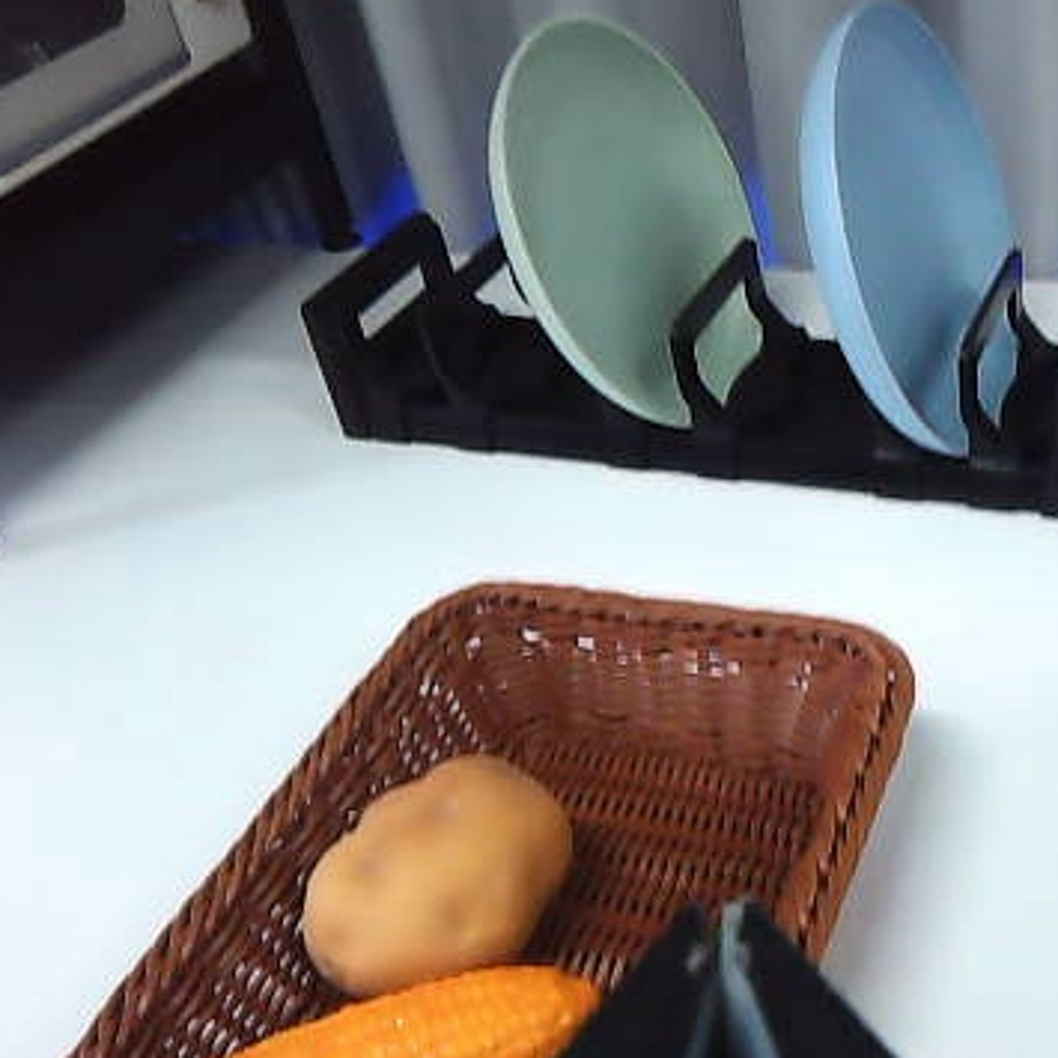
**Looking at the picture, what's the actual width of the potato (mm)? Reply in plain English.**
About 82 mm.

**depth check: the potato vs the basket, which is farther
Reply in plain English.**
The basket is farther.

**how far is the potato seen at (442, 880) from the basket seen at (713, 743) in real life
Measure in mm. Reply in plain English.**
I'd say 131 mm.

